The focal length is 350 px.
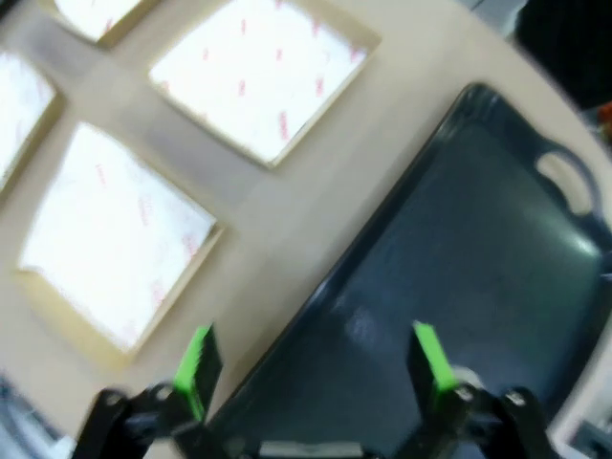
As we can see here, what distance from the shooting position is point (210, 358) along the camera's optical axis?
123 millimetres

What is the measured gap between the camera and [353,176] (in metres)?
0.264

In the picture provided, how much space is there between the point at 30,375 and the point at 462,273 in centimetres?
39.9

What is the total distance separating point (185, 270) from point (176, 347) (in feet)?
0.202

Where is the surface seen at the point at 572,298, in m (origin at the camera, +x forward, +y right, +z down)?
(0.276, 0.271, 0.063)

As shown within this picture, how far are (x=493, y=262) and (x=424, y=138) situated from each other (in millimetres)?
122

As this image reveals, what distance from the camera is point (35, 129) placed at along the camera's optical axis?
0.726 ft

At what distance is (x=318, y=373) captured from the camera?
24.9 centimetres

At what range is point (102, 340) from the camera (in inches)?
9.46

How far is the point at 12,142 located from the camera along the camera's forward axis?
0.236 metres

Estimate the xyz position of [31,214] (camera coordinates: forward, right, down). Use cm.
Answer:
(23.6, -24.2, -1.9)

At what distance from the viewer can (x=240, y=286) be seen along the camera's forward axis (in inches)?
9.96

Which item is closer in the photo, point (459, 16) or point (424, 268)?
point (424, 268)

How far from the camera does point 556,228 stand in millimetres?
277

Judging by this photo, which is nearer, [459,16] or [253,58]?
[253,58]

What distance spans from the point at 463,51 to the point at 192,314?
1.121ft

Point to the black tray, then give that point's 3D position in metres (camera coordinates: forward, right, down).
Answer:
(458, 267), at (0.263, 0.124, 0.025)

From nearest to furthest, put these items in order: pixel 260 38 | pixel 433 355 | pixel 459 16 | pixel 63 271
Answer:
pixel 433 355 < pixel 63 271 < pixel 260 38 < pixel 459 16
